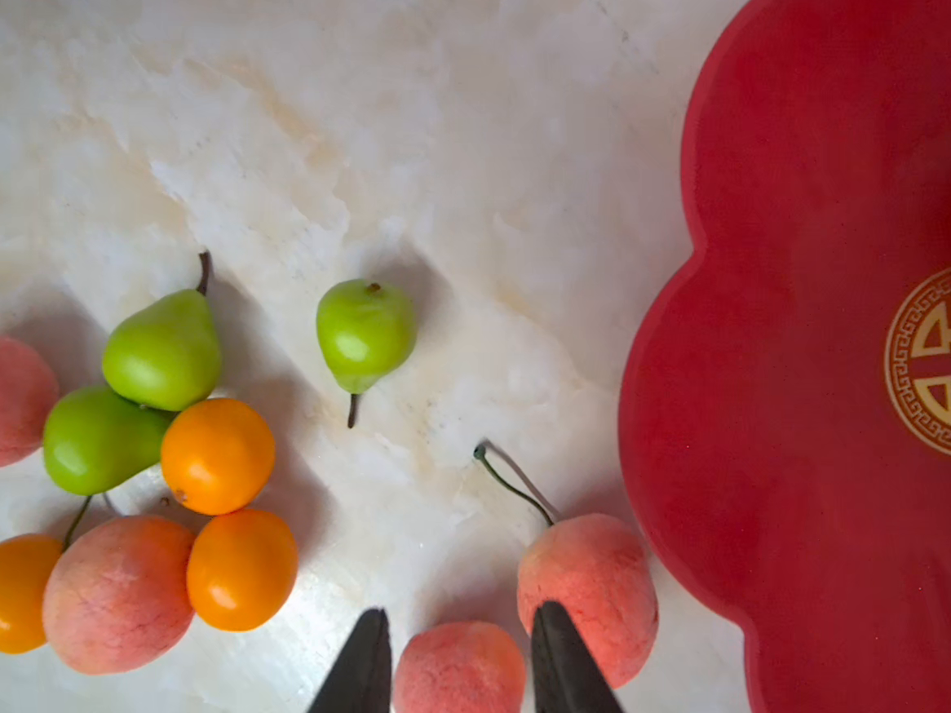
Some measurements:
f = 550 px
- Is the pear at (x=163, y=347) neither right of the centre nor in the exact middle of the photo?
- yes
- Going from the bottom of the image toward the top, which do you get to later: the peach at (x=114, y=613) or the pear?
- the pear
- Suppose a check flags an error unless the pear sits right of the gripper from the camera's view. Would the check pass?
- no
- Sweeping a ruler's edge bottom-to-top across the picture, which object does it meet first, the pear or the peach?
- the peach
- From the wrist camera's view, if the gripper slides right, is it moving away from or toward the peach?
- away from
